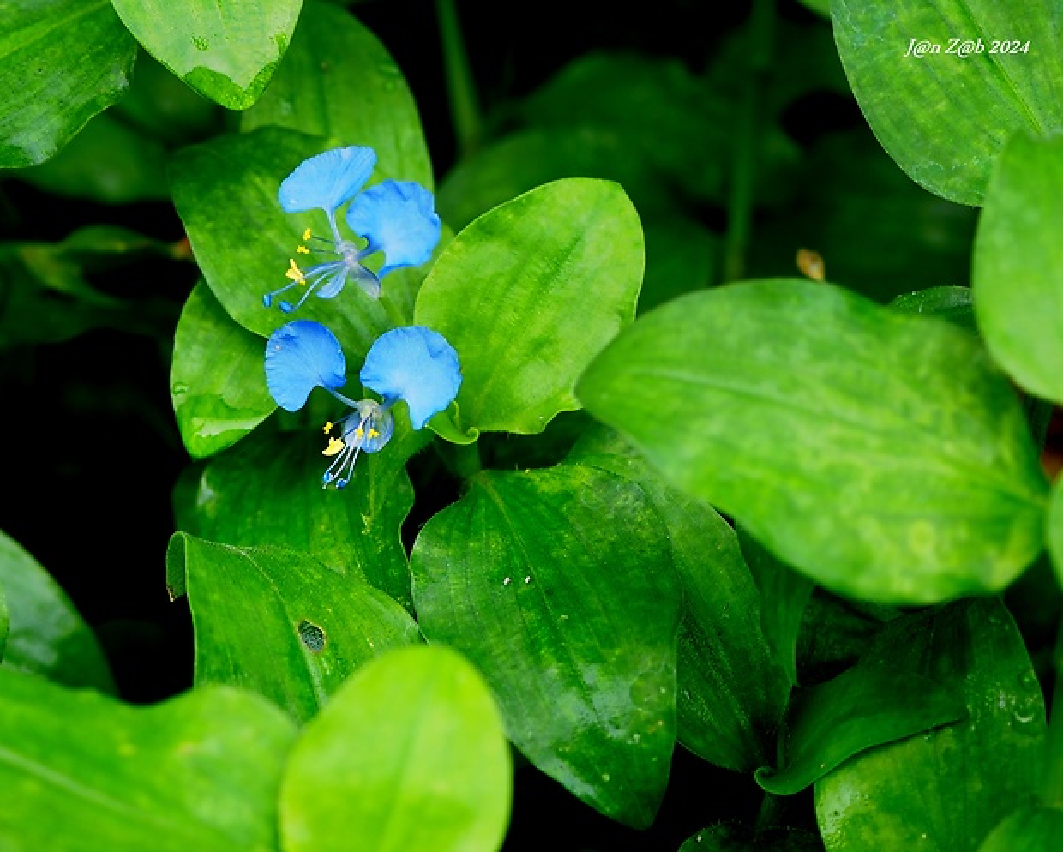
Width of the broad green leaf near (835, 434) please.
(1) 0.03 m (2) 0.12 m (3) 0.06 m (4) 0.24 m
(1) 0.03 m
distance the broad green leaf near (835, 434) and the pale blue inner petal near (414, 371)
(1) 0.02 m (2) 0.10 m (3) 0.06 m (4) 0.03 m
(3) 0.06 m
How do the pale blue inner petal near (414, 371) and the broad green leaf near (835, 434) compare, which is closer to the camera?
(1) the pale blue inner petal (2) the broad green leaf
(2) the broad green leaf
